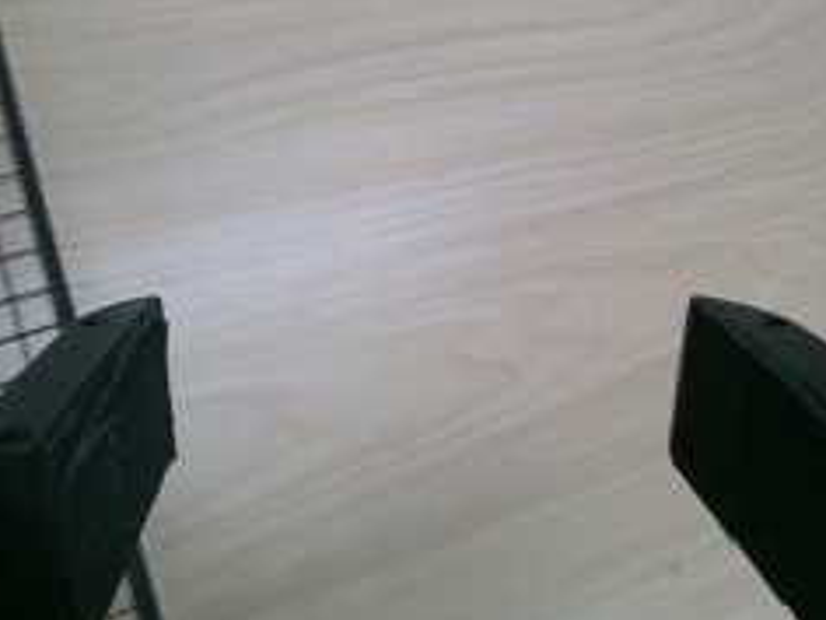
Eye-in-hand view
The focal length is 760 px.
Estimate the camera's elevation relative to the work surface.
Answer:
10.0 inches.
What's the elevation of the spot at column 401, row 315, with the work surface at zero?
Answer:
0.0 inches.
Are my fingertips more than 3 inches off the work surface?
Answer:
Yes.
